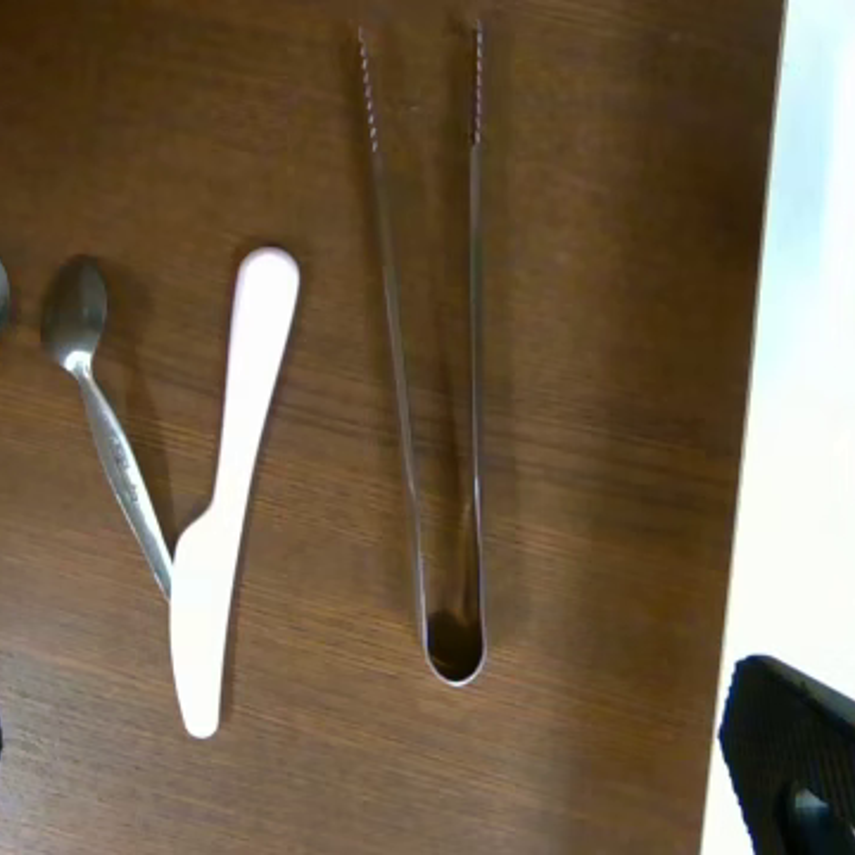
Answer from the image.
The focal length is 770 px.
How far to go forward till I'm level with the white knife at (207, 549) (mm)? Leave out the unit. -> 159
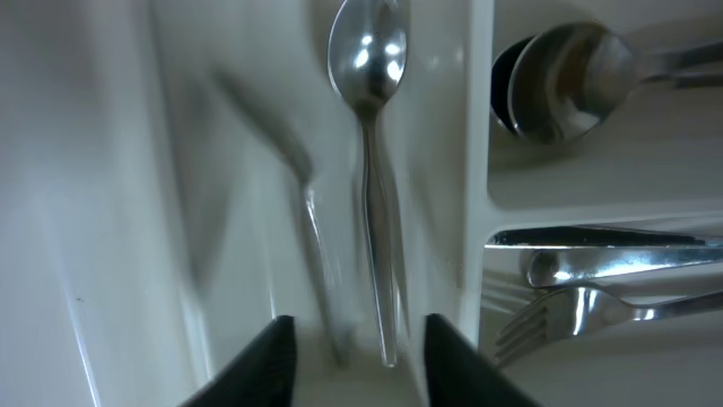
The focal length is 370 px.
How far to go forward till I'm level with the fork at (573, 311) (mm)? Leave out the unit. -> 59
